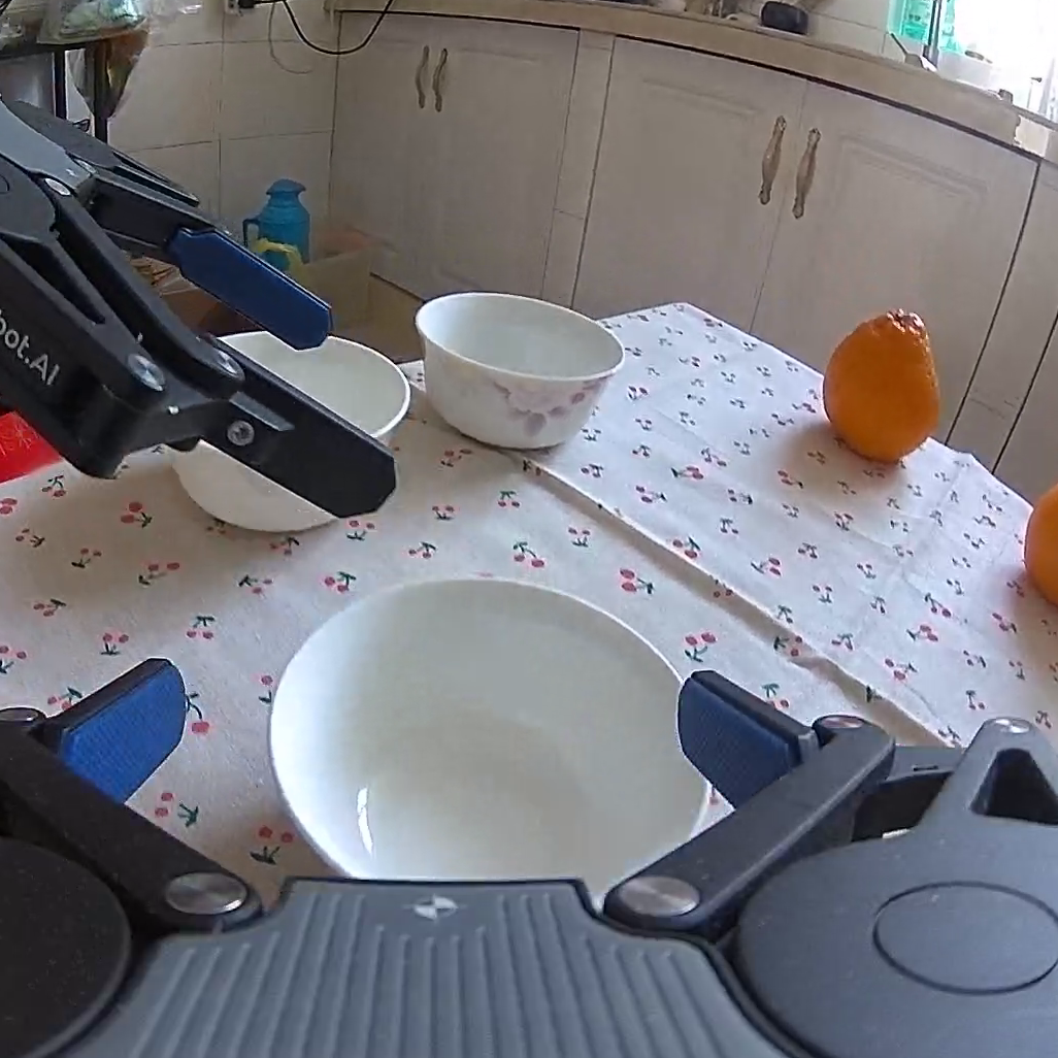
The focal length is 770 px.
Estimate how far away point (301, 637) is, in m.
0.28
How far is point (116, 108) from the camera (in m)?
1.20
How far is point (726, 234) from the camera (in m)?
1.15
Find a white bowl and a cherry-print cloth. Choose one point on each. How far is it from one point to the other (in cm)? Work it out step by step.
White bowl: pixel (537, 398), depth ≈ 35.7 cm
Cherry-print cloth: pixel (708, 509), depth ≈ 37.5 cm
Difference in the image plane ≈ 10.5 cm
Depth difference = 37.5 - 35.7 = 1.8 cm
Total distance = sqrt(difference in the image plane^2 + depth difference^2) = sqrt(10.5^2 + 1.8^2) = 10.7 cm
